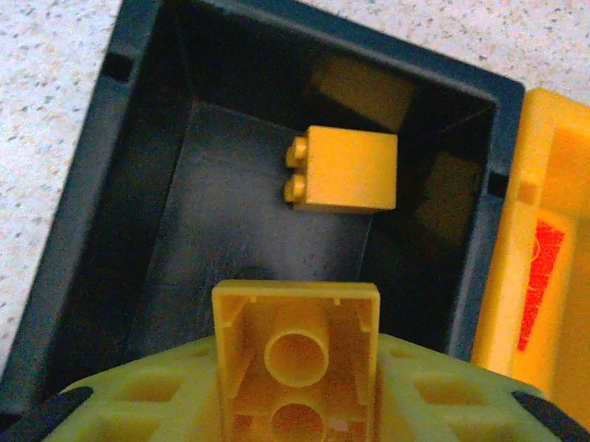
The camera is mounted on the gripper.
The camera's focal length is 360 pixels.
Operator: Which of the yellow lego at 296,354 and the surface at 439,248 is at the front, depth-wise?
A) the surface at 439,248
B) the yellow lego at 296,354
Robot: B) the yellow lego at 296,354
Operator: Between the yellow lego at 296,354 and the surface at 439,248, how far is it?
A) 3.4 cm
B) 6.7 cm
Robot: B) 6.7 cm
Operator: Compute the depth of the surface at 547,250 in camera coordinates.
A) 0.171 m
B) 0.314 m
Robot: A) 0.171 m
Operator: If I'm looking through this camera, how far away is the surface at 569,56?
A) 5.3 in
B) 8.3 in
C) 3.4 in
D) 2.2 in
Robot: B) 8.3 in
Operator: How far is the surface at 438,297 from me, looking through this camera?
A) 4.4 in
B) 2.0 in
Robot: A) 4.4 in
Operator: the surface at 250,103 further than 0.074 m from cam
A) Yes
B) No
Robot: A) Yes
